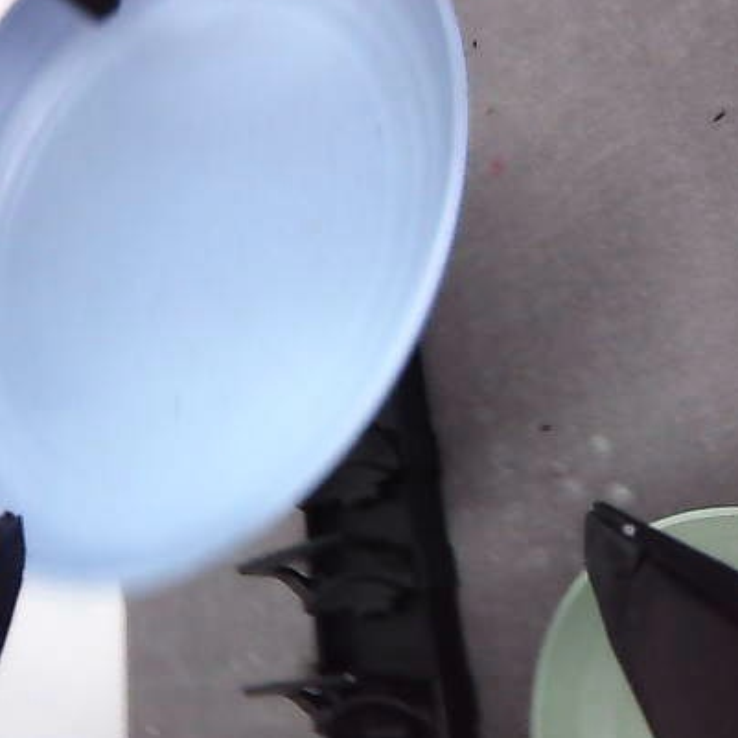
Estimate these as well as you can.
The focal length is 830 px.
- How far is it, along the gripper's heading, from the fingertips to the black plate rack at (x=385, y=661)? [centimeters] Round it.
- About 27 cm, forward only.
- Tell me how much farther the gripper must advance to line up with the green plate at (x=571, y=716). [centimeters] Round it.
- Approximately 18 cm.
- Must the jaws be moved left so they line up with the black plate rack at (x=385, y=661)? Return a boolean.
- false
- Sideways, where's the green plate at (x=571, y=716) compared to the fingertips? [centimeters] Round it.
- 12 cm to the right, roughly.
